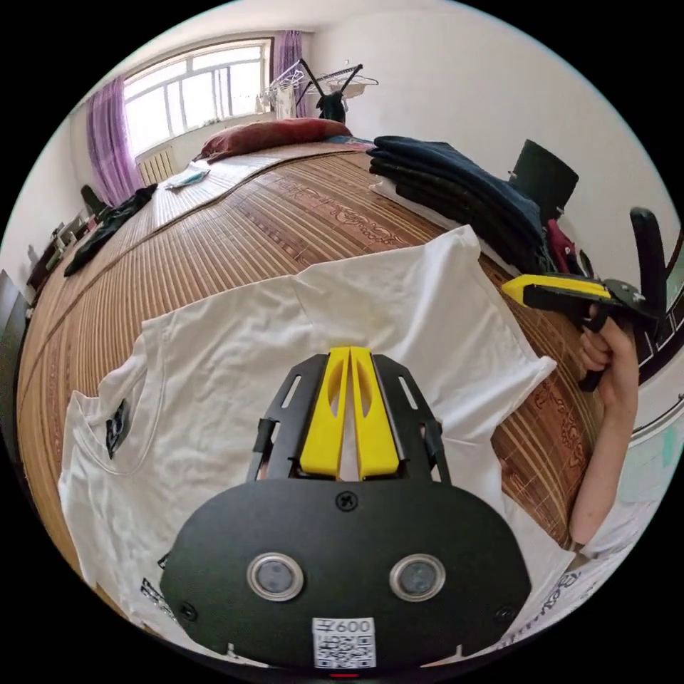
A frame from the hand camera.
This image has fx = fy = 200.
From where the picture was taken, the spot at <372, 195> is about 36.3 centimeters away.
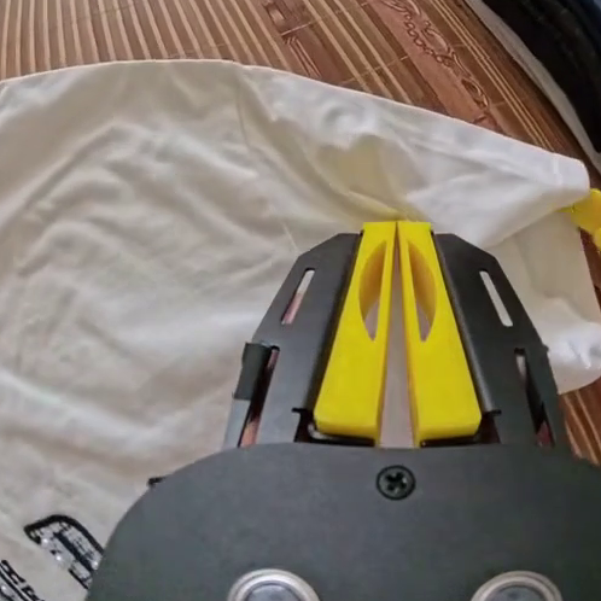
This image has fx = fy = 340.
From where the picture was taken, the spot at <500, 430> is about 6.0 centimeters away.
